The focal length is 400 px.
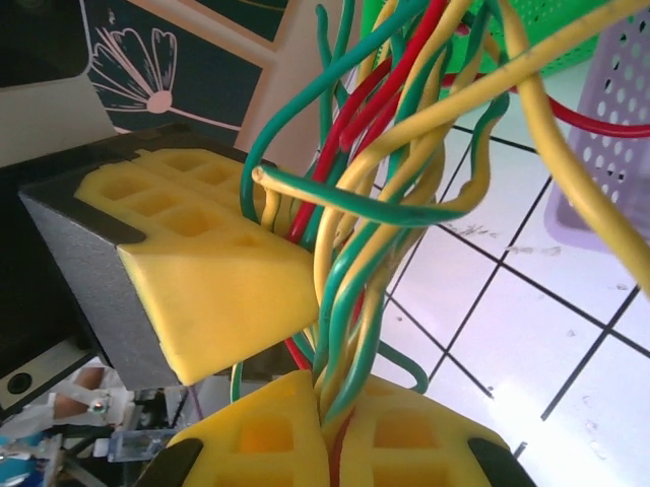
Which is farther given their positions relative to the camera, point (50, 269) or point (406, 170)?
point (50, 269)

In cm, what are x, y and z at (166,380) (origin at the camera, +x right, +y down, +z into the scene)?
(-3.7, 3.1, 9.4)

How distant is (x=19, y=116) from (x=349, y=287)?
0.10 m

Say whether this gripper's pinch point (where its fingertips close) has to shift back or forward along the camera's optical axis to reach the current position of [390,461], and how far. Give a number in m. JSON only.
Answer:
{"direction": "back", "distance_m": 0.035}

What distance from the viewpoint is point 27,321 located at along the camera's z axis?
108 millimetres

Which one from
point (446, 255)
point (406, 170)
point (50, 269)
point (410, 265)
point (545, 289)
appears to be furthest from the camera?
point (410, 265)

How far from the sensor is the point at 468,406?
355 millimetres

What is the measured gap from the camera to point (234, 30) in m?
0.63

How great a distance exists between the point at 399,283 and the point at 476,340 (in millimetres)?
118

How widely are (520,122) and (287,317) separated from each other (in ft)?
1.21

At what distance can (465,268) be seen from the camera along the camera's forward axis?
1.273 ft

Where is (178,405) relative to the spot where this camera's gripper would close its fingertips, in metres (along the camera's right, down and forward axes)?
(-0.372, 0.364, 0.915)

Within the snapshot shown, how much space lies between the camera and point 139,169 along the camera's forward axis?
0.331ft

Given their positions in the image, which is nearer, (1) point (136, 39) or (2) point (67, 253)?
(2) point (67, 253)

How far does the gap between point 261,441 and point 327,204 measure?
0.04 metres

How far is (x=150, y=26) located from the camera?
58.0cm

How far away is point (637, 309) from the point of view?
0.27m

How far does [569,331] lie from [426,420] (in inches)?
11.29

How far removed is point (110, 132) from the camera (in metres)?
0.13

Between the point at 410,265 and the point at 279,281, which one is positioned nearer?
the point at 279,281

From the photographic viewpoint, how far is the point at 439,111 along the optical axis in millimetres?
62

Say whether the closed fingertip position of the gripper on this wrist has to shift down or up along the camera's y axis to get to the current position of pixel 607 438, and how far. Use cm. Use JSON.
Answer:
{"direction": "down", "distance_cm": 9.4}

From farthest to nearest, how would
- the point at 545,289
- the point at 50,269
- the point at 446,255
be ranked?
the point at 446,255
the point at 545,289
the point at 50,269

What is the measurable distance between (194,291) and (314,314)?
24 millimetres

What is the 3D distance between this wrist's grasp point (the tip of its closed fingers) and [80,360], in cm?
8.4

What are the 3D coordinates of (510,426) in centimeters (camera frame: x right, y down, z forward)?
(15.0, 14.4, 32.1)

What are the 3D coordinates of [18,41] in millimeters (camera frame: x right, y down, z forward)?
(-77, -52, 100)
